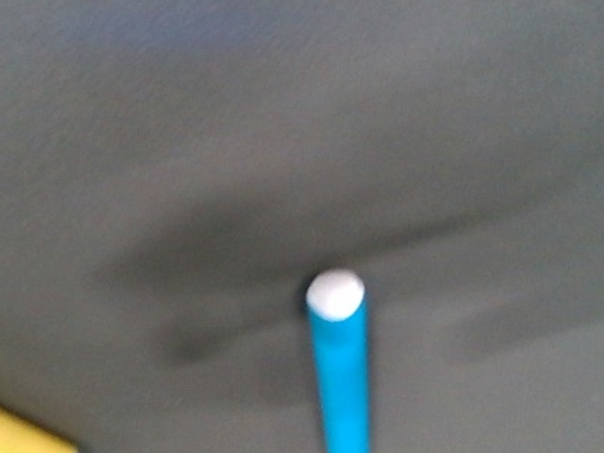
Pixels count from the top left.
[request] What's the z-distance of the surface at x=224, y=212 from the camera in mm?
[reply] 144
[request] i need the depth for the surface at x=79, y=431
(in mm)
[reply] 203
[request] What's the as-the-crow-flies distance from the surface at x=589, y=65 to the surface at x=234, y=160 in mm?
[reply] 76
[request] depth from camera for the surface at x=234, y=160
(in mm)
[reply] 135
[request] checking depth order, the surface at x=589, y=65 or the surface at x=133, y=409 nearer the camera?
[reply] surface at x=589, y=65
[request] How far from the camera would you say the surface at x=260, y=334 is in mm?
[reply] 175
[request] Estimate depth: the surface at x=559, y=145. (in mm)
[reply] 140
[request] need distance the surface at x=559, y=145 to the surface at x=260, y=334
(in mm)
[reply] 94
